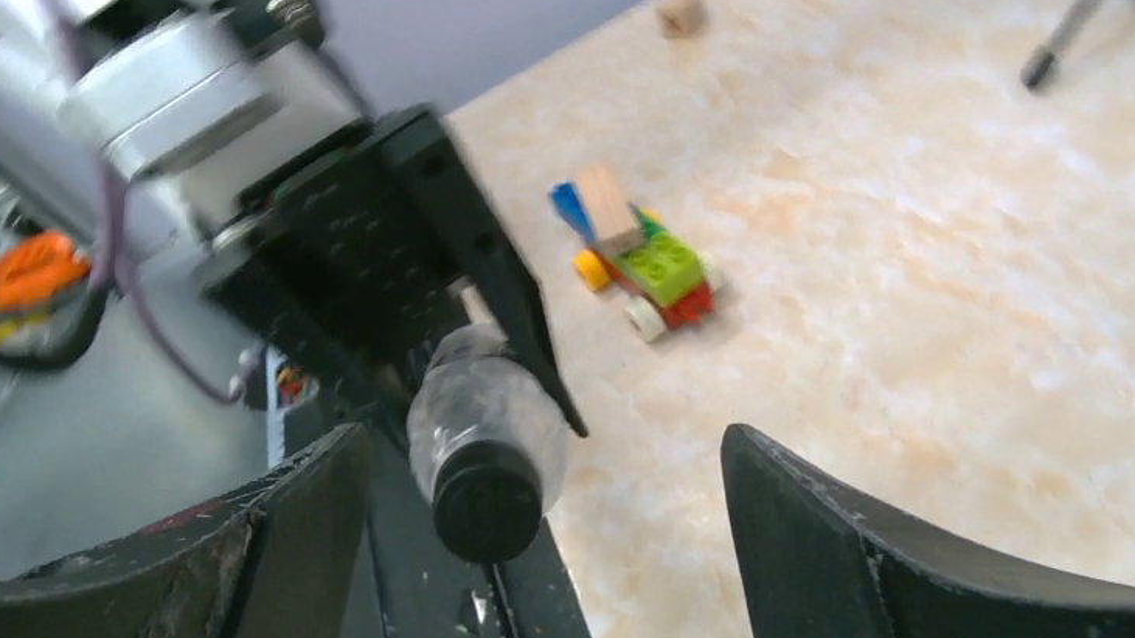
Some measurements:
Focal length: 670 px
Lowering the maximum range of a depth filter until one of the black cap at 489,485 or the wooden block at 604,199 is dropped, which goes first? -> the wooden block
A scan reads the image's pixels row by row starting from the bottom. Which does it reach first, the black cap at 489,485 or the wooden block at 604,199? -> the black cap
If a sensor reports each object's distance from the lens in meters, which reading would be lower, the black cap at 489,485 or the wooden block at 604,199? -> the black cap
